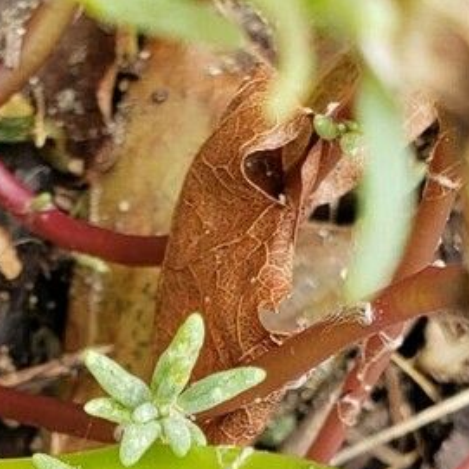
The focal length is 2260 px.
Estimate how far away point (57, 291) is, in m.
0.326
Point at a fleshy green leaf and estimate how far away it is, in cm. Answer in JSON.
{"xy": [379, 192], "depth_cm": 19.5}
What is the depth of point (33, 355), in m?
0.324
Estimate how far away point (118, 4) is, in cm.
19.9
